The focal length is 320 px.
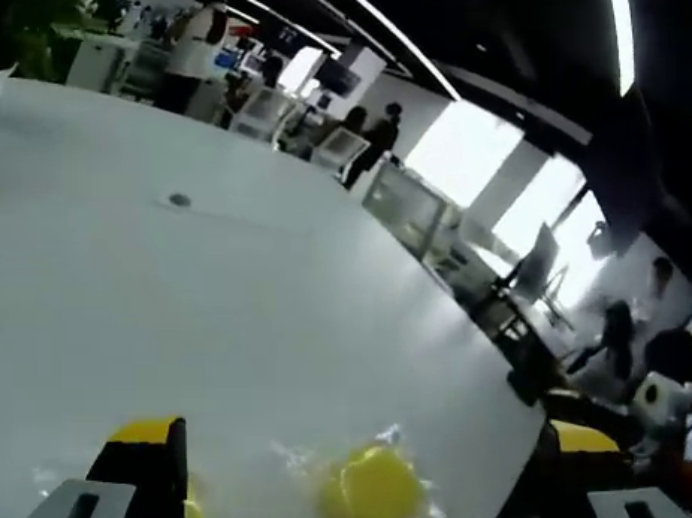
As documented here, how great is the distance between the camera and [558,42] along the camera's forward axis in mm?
2000

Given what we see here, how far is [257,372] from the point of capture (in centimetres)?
28.7

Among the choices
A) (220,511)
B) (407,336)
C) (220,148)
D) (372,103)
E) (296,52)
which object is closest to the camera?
(220,511)

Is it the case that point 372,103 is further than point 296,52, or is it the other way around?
point 372,103

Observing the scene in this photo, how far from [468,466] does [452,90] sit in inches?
228.39

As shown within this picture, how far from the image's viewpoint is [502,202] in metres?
4.40

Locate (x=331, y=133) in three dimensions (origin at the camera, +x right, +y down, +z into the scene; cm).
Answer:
(-15.3, -120.5, 287.6)

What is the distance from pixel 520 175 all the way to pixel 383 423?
196.32 inches

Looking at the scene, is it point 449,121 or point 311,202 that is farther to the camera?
point 449,121

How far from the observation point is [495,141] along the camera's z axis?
457.7 centimetres

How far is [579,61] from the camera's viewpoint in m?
2.02

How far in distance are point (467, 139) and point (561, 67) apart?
2.57m

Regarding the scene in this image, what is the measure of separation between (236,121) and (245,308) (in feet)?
7.86

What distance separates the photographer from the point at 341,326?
0.43 meters

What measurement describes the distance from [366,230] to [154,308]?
2.249 feet

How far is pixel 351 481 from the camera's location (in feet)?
0.64

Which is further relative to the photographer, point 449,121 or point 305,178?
point 449,121

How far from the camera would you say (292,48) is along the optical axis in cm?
275.0

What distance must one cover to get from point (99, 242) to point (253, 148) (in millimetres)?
737

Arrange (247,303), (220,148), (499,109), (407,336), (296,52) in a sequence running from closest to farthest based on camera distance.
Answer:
1. (247,303)
2. (407,336)
3. (220,148)
4. (296,52)
5. (499,109)

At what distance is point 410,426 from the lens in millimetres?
337

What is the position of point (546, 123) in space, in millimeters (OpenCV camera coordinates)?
(2939, -2093, 3722)

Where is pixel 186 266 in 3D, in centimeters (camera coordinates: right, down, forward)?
(-19.2, 0.7, 34.6)
